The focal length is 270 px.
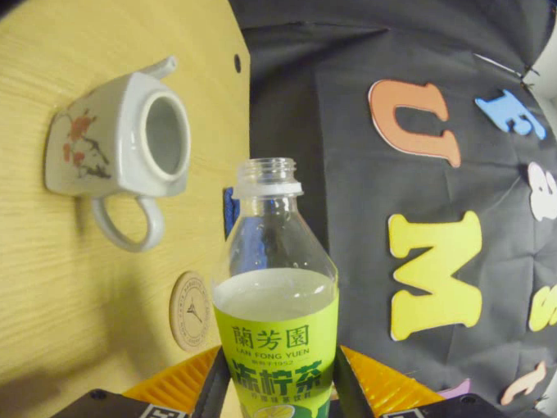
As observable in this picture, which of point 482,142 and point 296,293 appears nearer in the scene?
point 296,293

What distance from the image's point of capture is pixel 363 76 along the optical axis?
2.312 ft

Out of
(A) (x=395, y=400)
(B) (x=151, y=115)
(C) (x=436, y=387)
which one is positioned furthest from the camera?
(C) (x=436, y=387)

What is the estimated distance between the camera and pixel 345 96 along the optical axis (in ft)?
2.264

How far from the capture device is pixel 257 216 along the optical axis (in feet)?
0.382

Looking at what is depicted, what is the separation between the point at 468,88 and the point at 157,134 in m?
1.116

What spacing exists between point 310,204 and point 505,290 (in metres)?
0.705

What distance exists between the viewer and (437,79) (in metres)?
0.717

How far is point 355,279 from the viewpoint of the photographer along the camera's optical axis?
581mm

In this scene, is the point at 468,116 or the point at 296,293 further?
the point at 468,116

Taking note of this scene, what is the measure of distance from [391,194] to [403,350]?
46.1 centimetres

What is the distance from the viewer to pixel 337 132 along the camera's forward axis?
669 mm

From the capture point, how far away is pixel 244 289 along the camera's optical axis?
10.3 centimetres

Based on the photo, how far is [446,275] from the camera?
0.576m

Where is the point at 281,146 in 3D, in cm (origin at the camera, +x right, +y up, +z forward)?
(0.7, 18.3, 66.0)

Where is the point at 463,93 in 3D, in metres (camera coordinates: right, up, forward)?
(0.676, 0.516, 0.713)

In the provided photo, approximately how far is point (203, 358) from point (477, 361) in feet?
2.832

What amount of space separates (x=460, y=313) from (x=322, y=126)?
0.700 meters

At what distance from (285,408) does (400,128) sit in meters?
0.780

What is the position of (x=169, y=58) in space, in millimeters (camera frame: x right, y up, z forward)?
(-58, 92, 109)

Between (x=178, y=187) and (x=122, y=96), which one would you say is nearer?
(x=122, y=96)

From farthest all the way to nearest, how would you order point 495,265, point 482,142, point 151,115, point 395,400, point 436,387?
point 482,142, point 495,265, point 436,387, point 151,115, point 395,400

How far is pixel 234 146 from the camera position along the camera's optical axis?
0.520 m
